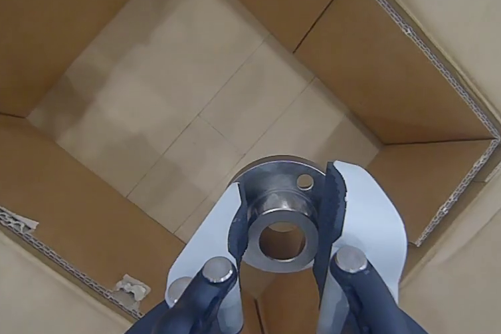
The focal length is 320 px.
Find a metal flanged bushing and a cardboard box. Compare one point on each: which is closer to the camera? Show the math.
Metal flanged bushing: at (282, 189), depth ≈ 12.9 cm
Cardboard box: at (472, 1), depth ≈ 16.4 cm
Compare the depths: 12.9 < 16.4
Closer to the camera: metal flanged bushing
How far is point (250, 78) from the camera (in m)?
0.318
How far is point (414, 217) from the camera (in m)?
0.233
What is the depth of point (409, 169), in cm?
28.2
